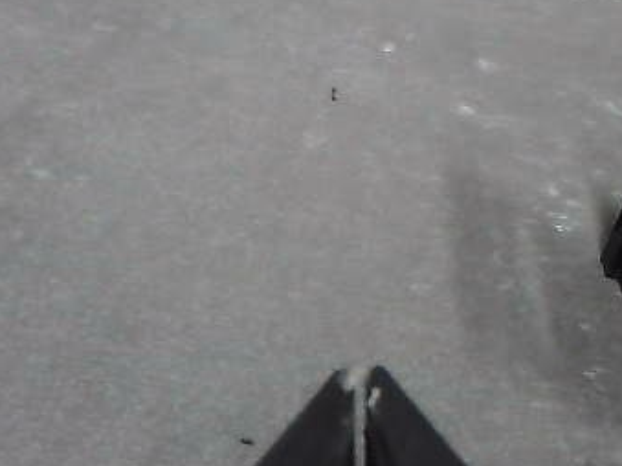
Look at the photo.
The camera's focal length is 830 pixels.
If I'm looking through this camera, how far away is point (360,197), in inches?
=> 15.1in or so.
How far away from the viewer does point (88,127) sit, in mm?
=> It's about 398mm away.
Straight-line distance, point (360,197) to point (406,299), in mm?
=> It's about 71mm.
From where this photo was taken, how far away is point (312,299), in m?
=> About 0.321m.
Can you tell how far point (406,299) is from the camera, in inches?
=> About 12.9in.
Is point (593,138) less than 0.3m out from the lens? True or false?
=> false
